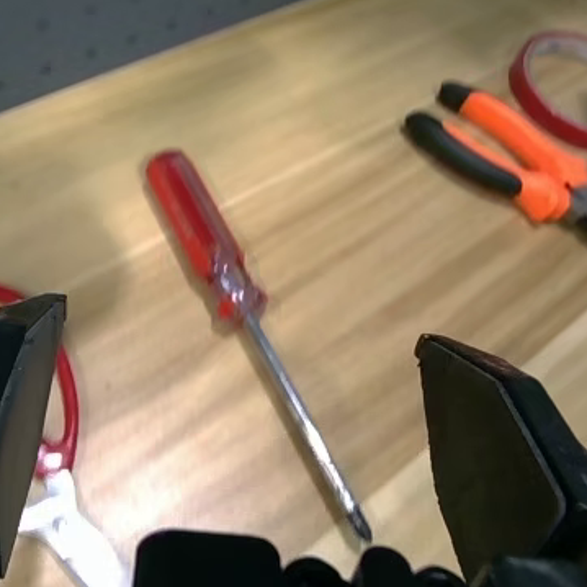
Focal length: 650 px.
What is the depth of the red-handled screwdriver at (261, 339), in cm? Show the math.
Real size ≈ 18.3 cm
Edge pixels: (157, 154), (372, 534)
Size in pixels = √((372 − 157)² + (534 − 154)²) = 437 px
Depth = focal length × real size / size in pixels = 650 × 18.3 / 437 = 27.2 cm
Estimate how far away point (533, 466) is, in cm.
8.6
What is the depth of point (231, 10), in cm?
33.7
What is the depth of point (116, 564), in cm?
21.6
